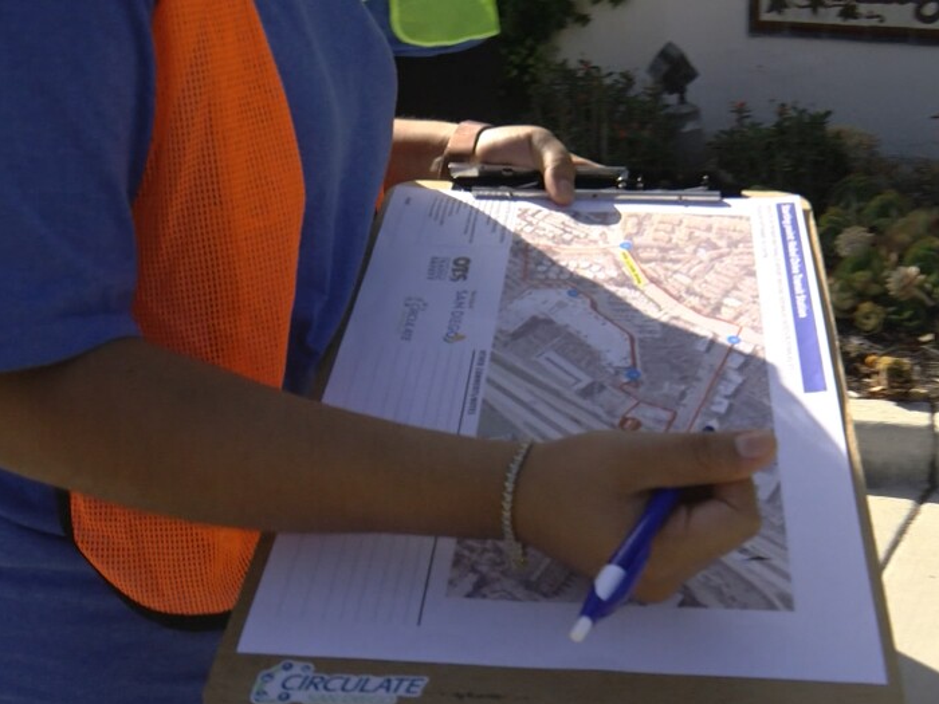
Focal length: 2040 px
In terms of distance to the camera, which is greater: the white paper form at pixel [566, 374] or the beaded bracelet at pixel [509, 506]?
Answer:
The white paper form
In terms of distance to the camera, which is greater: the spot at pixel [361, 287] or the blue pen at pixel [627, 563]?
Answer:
The spot at pixel [361, 287]
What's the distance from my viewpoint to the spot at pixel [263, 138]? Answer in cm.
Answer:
~93.8 centimeters
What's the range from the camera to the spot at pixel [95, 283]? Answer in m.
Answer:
~0.843 meters
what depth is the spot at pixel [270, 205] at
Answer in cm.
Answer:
~94.6 centimeters
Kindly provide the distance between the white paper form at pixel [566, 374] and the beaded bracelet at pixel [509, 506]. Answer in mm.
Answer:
~178 millimeters
